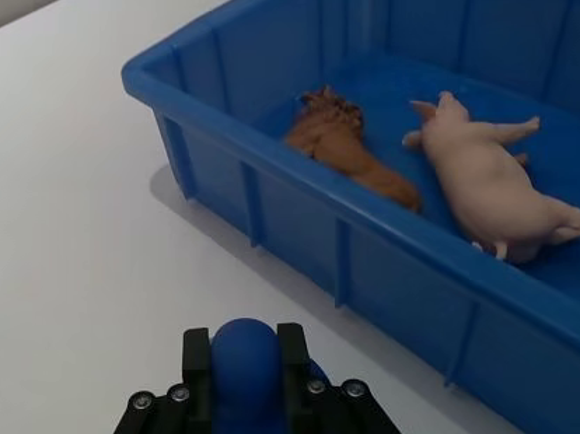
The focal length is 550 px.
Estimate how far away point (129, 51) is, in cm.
39.0
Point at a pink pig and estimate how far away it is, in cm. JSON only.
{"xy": [509, 220], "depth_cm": 19.4}
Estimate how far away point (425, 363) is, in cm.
19.3
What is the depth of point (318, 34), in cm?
30.7
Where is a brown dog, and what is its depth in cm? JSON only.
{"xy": [328, 126], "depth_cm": 23.7}
